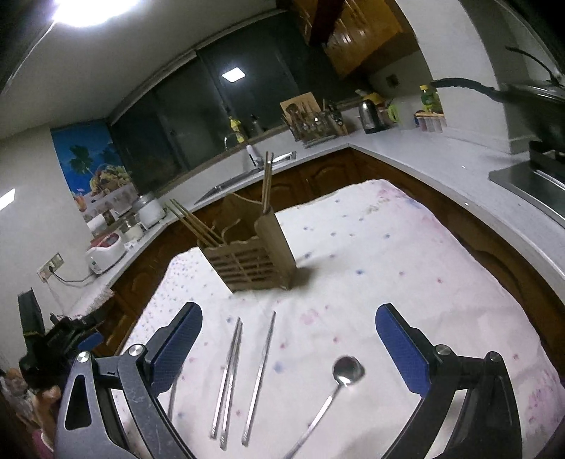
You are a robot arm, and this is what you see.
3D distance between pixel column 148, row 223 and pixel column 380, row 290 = 193cm
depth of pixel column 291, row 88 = 160cm
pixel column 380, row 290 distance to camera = 30cm
